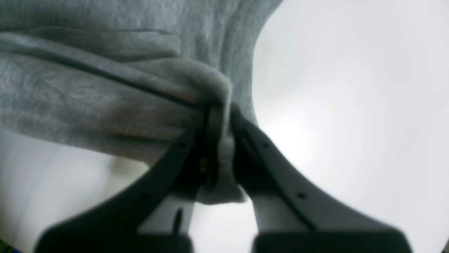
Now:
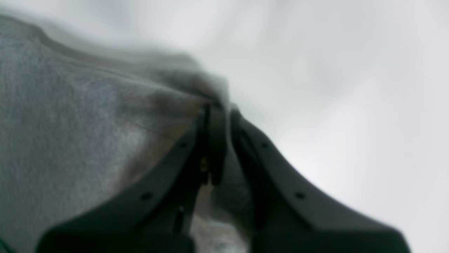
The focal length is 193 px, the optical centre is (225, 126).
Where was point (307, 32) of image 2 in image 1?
out of view
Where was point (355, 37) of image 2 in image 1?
out of view
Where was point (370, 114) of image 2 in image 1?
out of view
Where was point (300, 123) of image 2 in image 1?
out of view
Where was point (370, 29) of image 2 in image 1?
out of view
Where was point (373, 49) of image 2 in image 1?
out of view
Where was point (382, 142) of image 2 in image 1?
out of view
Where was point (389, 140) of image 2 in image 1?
out of view
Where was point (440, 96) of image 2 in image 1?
out of view
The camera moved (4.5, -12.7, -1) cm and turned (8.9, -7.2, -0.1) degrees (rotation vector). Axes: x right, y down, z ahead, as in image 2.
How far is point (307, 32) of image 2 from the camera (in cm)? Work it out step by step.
Same point in image 1: out of view, so can't triangulate
Depth: about 16.3 cm
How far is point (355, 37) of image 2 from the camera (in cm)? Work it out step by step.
Same point in image 1: out of view, so can't triangulate
Depth: about 16.4 cm
